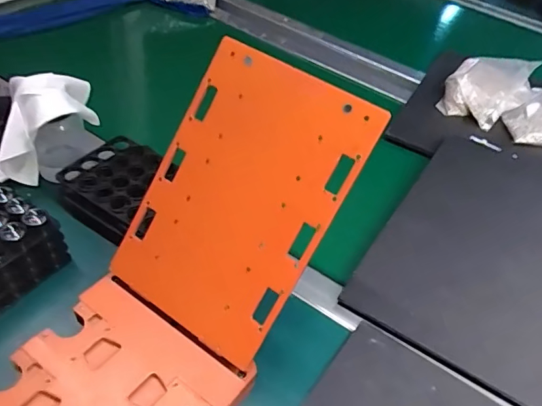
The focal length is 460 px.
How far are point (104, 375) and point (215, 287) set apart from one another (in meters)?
0.115

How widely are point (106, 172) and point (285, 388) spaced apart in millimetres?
308

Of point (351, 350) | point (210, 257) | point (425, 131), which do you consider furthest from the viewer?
point (425, 131)

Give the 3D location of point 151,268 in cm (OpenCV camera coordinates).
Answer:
(-10.8, 6.0, 41.1)

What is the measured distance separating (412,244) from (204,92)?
296 millimetres

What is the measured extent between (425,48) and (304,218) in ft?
3.931

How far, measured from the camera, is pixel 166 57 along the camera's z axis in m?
0.986

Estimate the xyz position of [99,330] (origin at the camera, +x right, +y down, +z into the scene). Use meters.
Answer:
(-0.149, 0.111, 0.393)

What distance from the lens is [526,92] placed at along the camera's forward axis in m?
0.759

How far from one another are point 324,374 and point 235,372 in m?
0.089

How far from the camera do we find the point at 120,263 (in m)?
0.422

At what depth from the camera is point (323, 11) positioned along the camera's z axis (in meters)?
1.383

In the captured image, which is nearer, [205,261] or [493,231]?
[205,261]

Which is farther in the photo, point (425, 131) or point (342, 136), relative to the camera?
point (425, 131)

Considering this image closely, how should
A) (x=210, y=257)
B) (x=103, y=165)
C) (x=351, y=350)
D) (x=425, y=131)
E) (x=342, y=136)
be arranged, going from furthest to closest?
(x=425, y=131), (x=103, y=165), (x=351, y=350), (x=210, y=257), (x=342, y=136)

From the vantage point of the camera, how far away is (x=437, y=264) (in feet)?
1.723

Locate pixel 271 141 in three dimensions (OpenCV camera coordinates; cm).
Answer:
(0.0, -5.0, 38.1)

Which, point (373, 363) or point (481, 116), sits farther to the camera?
point (481, 116)

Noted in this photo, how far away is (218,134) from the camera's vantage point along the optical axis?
15.54 inches

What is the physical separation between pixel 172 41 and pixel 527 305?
0.818 metres

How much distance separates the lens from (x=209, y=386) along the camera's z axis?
36.5 cm

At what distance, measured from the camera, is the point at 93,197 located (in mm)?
493

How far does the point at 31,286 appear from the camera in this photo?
449 millimetres
